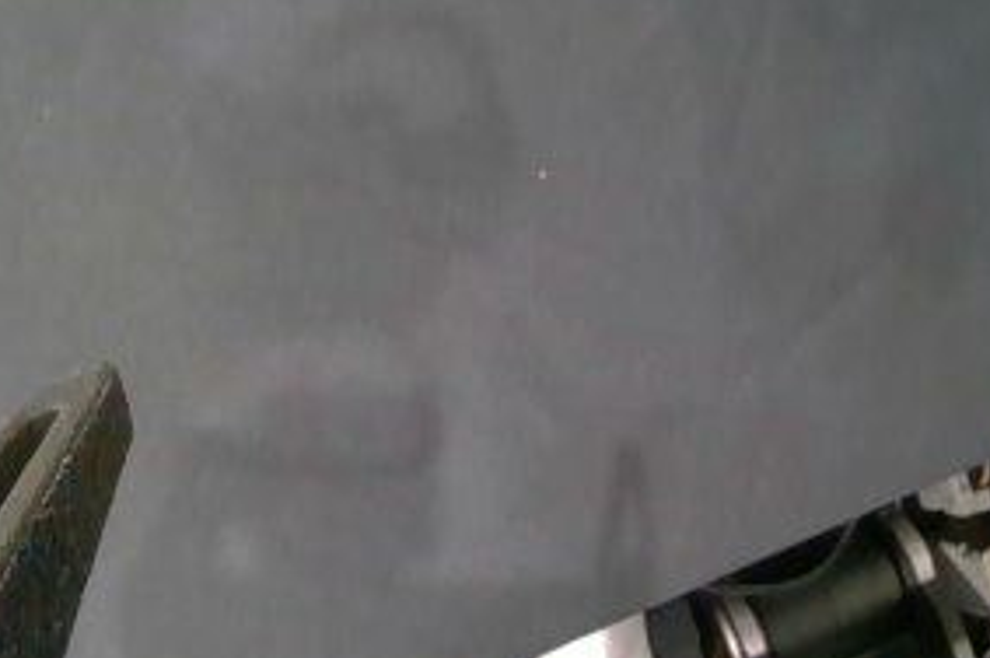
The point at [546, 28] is 0 mm above the floor.
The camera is 279 mm above the floor.
